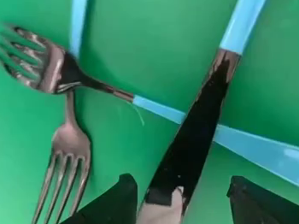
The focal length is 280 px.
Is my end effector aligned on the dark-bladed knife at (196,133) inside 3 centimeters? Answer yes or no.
Yes
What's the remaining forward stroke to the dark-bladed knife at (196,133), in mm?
Around 9 millimeters forward.
